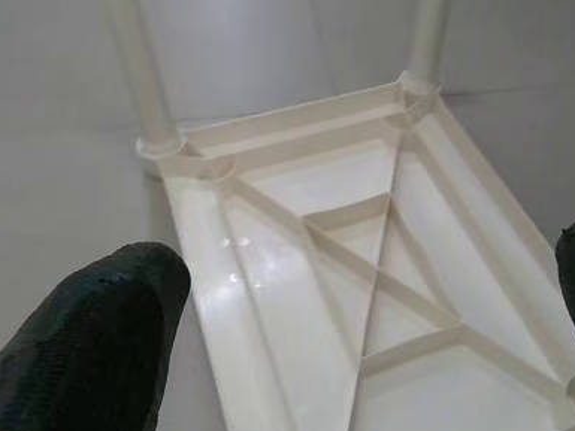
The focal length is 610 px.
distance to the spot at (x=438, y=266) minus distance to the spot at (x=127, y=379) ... 0.541 m
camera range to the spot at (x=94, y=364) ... 0.073 m
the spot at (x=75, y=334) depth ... 0.073 m
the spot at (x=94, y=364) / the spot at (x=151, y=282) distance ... 0.020 m
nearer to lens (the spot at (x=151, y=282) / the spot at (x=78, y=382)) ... the spot at (x=78, y=382)
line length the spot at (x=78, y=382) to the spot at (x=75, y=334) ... 0.006 m
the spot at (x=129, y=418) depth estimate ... 0.081 m
